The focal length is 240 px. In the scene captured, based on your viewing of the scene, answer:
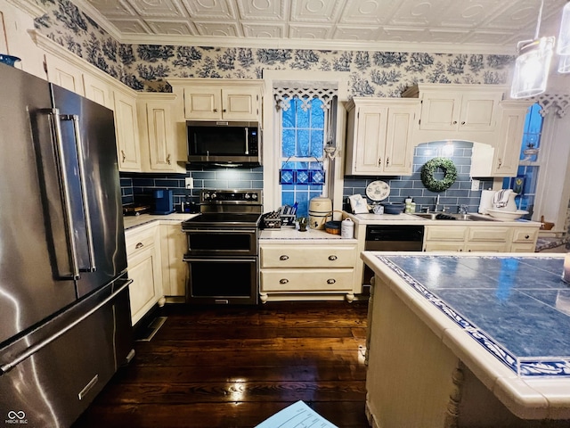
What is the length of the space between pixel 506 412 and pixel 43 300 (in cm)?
177

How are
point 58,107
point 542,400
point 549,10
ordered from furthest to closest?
point 549,10, point 58,107, point 542,400

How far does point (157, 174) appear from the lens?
2.87m

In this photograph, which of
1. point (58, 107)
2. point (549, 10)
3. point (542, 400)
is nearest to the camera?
point (542, 400)

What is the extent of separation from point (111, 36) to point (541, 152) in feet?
16.7

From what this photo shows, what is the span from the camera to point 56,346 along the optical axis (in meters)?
1.14

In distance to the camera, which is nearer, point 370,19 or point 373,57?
point 370,19

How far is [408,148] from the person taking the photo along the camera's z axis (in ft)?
8.69

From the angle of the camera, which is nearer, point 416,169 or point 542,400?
point 542,400

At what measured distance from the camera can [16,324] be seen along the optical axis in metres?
0.97

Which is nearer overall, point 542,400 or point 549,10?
point 542,400

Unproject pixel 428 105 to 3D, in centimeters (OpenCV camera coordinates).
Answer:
(154, -116, 260)

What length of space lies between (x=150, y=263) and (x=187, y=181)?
1.04 m

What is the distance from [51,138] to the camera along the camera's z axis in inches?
42.8

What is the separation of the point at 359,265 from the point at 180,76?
9.52 feet

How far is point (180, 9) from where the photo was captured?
2.21 metres

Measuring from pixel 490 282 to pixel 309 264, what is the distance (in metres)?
1.64

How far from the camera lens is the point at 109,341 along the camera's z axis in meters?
1.51

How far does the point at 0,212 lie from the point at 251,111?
206 cm

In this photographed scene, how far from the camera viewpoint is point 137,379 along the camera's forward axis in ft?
5.32

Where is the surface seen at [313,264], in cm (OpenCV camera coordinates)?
(30, 52, 250)

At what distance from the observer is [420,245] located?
249 cm

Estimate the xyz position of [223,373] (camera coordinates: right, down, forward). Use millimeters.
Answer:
(-427, 1097, 1672)
